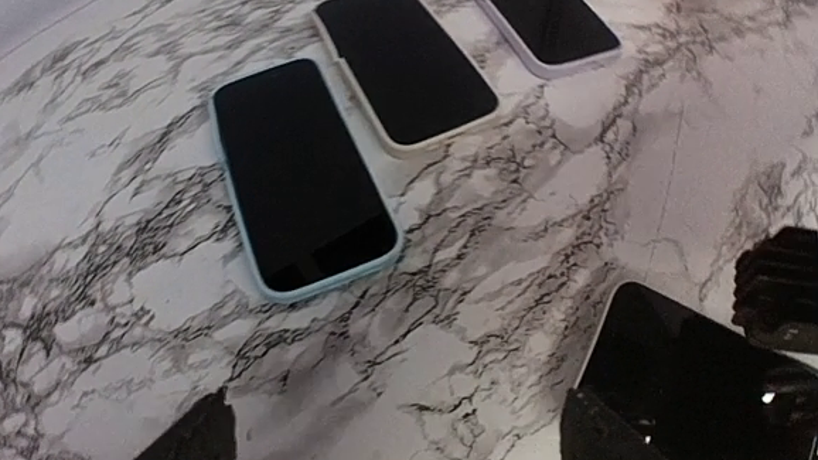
How far does the hand need to go straight ahead to be even with the light blue case seen at column 283, row 297? No need to be exact. Answer: 108 mm
Would a 200 mm advance of the TCP along its approach vector fall short of the phone seen at column 317, row 227? Answer: No
For alignment with the light blue case seen at column 283, row 297, is a rightward move of the end effector required? Answer: No
The phone seen at column 317, row 227 - right of the hand or not? Answer: No
